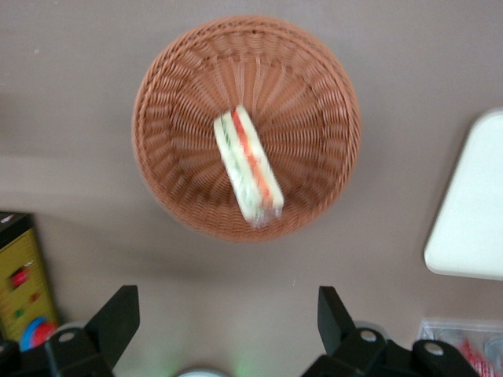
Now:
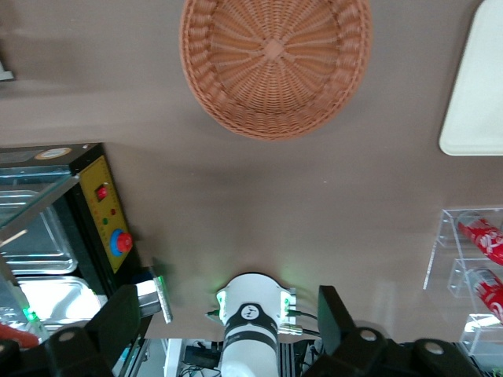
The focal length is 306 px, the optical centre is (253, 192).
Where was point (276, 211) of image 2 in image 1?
[235, 308]
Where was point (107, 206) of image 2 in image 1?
[25, 293]
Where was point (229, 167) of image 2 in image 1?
[185, 256]
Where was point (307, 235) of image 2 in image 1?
[269, 335]
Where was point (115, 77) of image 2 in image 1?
[56, 143]
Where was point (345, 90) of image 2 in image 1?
[325, 197]
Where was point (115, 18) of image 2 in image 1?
[61, 79]
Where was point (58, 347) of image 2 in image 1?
on the gripper
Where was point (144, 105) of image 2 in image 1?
[88, 178]
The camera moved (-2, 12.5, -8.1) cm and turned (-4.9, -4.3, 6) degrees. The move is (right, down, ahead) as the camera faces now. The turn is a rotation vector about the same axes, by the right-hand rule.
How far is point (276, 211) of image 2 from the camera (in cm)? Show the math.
Match in image 1: (235, 308)
Lens distortion: small
Without the rotation = (235, 308) rotated by (4.9, 4.3, -6) degrees = (269, 279)
Disparity in y = 279 - 211 = 68 px
Pixels from centre = 279 - 192 = 87 px
Depth = (focal length * move down - pixels from centre * move ahead) / disparity = (306 * 12.5 - 87 * (-8.1)) / 68 = (3825 - (-704.7)) / 68 = 4529.7 / 68 = 66.6 cm
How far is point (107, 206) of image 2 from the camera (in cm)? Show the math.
Match in image 1: (25, 293)
Lens distortion: small
Without the rotation = (25, 293) rotated by (4.9, 4.3, -6) degrees = (74, 281)
Disparity in y = 281 - 206 = 75 px
Pixels from centre = 281 - 192 = 89 px
Depth = (focal length * move down - pixels from centre * move ahead) / disparity = (306 * 12.5 - 89 * (-8.1)) / 75 = (3825 - (-720.9)) / 75 = 4545.9 / 75 = 60.6 cm
